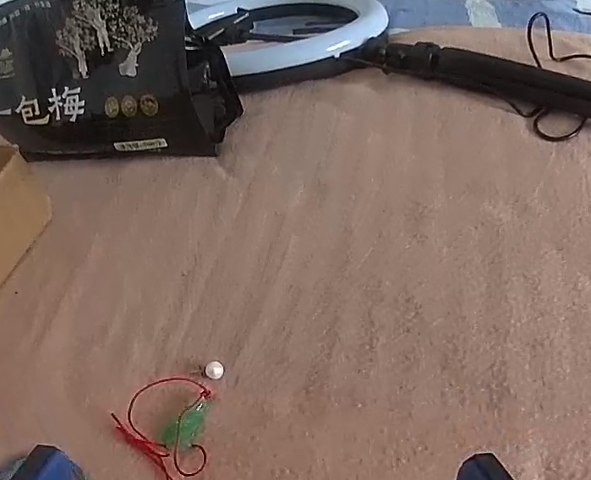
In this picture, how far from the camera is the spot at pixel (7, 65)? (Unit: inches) Close to 15.3 inches.
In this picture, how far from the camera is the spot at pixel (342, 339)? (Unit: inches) Close to 9.9 inches.
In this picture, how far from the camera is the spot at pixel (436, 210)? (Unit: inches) Close to 12.1 inches.
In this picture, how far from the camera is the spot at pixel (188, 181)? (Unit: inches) Close to 14.5 inches.
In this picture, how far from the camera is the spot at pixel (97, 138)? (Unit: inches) Close to 15.5 inches.
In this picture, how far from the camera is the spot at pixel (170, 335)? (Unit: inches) Close to 10.7 inches.
